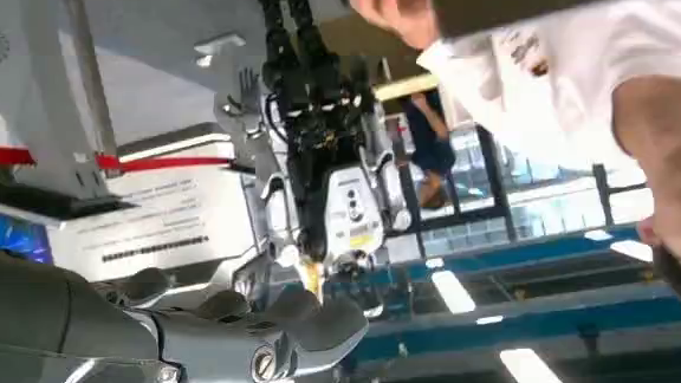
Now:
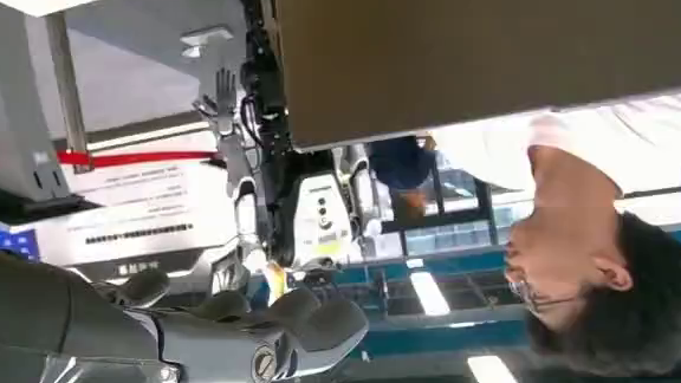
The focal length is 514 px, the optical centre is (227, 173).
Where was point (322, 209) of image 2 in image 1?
[352, 202]
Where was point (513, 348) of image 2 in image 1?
[545, 339]
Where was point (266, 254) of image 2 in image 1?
[299, 250]
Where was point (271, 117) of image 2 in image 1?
[295, 114]
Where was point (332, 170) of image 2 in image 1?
[360, 163]
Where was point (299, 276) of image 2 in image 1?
[333, 270]
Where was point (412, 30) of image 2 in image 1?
out of view
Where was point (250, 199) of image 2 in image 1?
[279, 195]
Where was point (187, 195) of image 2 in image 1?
[201, 208]
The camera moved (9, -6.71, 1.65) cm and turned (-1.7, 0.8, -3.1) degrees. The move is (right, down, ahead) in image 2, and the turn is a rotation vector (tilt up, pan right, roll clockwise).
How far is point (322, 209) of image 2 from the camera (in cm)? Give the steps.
Match in image 1: (352, 202)
Lens distortion: small
Corrected for the turn = (352, 202) rotated by (1.7, -0.8, 3.1) degrees = (343, 193)
Parallax in x = 343 - 322 = 21 px
Pixels from centre = 343 - 227 = 116 px
Depth = (focal length * move right - pixels from centre * move ahead) / parallax = (514 * 9 - 116 * 1.65) / 21 = (4626 - 191.4) / 21 = 4434.6 / 21 = 211.2 cm
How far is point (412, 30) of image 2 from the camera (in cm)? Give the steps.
Match in image 1: out of view, so can't triangulate
Depth by eye ~ 28.2 cm
